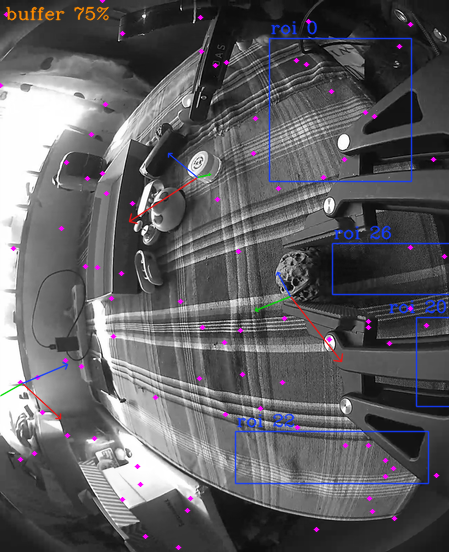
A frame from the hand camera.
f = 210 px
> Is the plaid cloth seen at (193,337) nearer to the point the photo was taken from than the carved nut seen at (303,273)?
nope
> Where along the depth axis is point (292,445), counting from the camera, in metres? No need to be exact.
0.12m
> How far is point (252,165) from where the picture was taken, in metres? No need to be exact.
0.15m
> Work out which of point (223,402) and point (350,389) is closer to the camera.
point (350,389)
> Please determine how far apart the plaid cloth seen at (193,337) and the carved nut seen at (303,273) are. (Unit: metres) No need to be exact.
0.12m
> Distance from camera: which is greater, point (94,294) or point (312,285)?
point (94,294)
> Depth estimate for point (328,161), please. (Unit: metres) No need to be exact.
0.12m
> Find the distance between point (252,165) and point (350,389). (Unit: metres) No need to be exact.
0.16m
